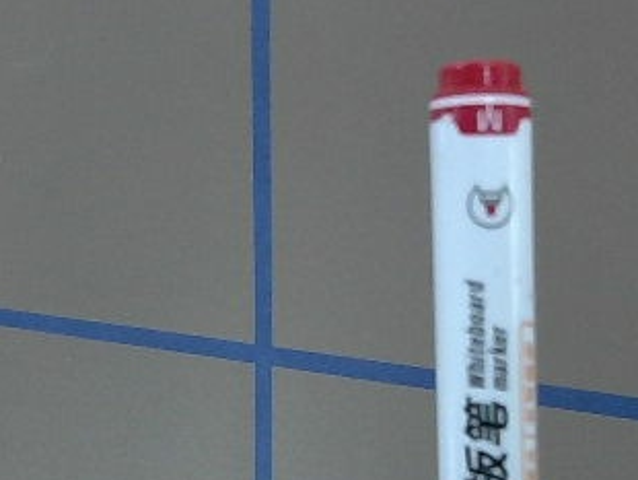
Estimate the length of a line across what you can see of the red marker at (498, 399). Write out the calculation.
Real size ≈ 1.4 cm
Edges: (437, 400), (535, 399)
Size in the image = √((535 - 437)² + (400 - 399)²) = 98 px
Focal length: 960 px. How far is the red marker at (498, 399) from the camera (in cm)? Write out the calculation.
Depth = focal length × real size / size in the image = 960 × 1.4 / 98 = 13.7 cm
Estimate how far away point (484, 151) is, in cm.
13.3
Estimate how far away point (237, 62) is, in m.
0.457
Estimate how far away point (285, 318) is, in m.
0.468
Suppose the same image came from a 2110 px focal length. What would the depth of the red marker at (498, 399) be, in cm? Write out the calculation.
Depth = focal length × real size / size in the image = 2110 × 1.4 / 98 = 30.1 cm
